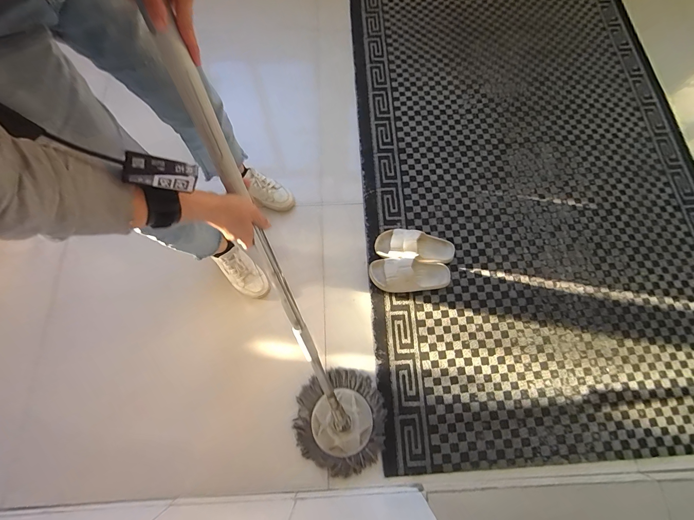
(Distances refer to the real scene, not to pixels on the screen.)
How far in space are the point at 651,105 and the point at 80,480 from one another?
227.0cm

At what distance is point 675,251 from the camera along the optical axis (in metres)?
1.031

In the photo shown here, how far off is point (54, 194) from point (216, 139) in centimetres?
20.2

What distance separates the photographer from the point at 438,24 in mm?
1313

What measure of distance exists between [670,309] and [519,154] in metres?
0.666

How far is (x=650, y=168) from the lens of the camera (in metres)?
1.127

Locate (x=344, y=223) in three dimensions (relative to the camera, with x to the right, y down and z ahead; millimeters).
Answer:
(-8, -118, 1039)

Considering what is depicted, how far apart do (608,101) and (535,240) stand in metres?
0.657

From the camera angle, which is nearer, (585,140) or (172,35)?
(172,35)

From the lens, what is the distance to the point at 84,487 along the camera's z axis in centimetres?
86.9

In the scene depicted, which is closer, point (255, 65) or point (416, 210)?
point (416, 210)

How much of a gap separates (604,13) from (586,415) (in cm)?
160.7

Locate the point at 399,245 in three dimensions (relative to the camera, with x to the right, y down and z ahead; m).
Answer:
(0.158, -0.044, 0.959)

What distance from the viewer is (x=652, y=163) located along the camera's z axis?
1.130 meters

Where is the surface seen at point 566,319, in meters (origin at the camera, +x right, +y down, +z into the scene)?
(0.654, 0.177, 0.951)

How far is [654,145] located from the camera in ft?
3.788

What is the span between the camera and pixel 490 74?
48.35 inches

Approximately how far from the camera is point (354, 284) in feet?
3.198

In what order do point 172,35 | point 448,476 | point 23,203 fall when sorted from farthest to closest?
point 448,476 > point 172,35 > point 23,203

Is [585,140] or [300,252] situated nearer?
[300,252]

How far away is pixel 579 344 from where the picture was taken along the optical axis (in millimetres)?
926

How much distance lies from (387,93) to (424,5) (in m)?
0.461

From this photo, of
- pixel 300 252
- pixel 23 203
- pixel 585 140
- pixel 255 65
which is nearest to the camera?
pixel 23 203
